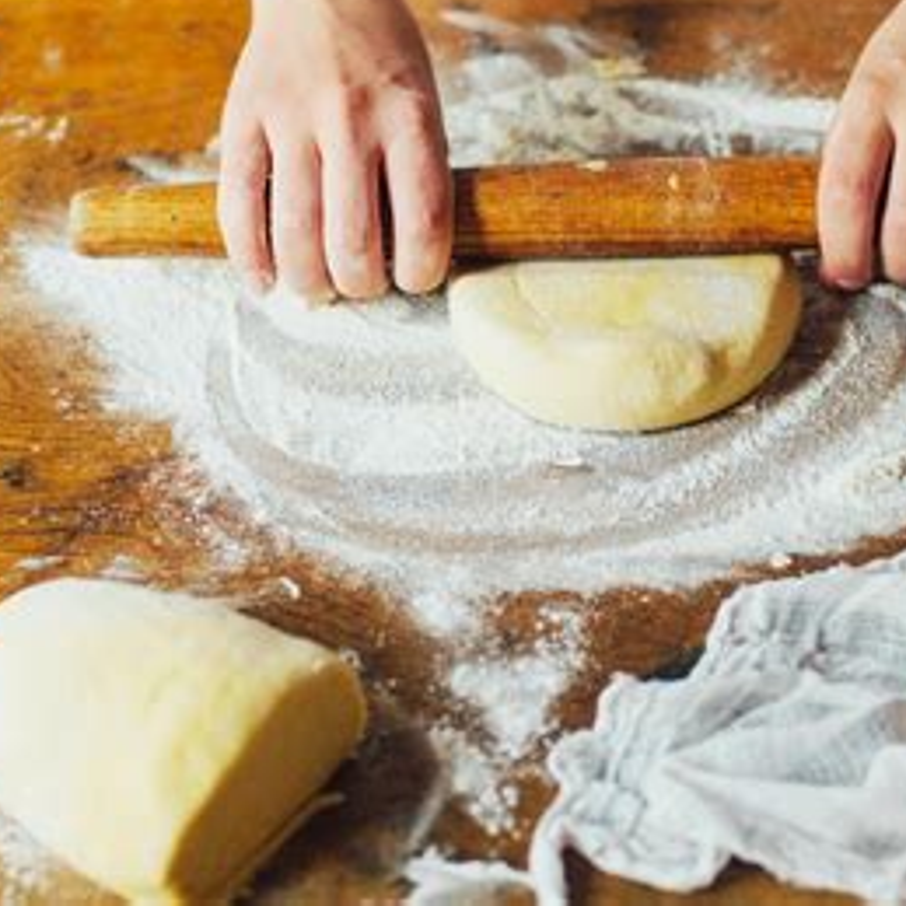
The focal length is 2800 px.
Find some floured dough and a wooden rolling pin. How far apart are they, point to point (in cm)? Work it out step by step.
Floured dough: pixel (627, 337), depth ≈ 102.6 cm
Wooden rolling pin: pixel (627, 211), depth ≈ 104.1 cm
Difference across the image ≈ 4.7 cm
Depth difference = 104.1 - 102.6 = 1.5 cm
Straight-line distance = √(difference across the image² + depth difference²) = √(4.7² + 1.5²) = 4.9 cm
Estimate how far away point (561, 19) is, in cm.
121.0
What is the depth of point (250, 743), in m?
0.878
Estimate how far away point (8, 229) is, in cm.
112.4
